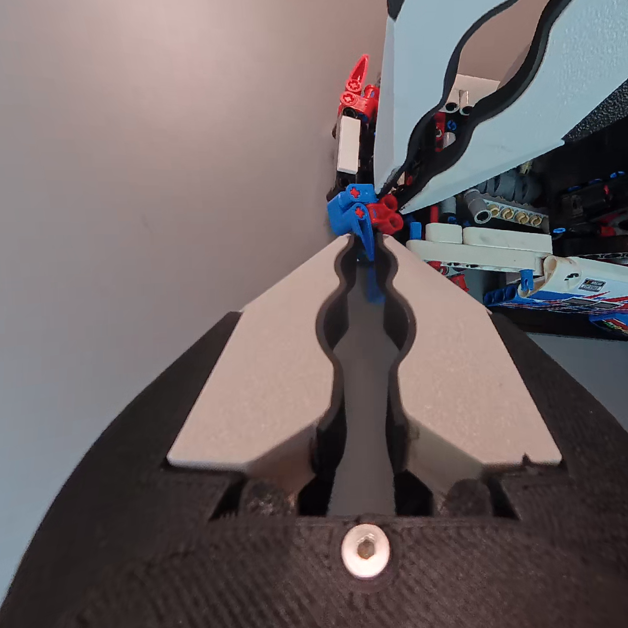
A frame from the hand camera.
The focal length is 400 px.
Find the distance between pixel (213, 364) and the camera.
8.6 cm
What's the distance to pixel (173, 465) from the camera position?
7.0 cm
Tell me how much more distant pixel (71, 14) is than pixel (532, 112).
5.8 cm
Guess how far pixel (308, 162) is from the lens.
18.0 cm
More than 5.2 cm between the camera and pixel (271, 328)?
yes
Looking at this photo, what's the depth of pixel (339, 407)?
7.6 cm
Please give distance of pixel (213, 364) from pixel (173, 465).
2.1 cm
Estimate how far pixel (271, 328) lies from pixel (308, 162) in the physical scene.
11.4 cm
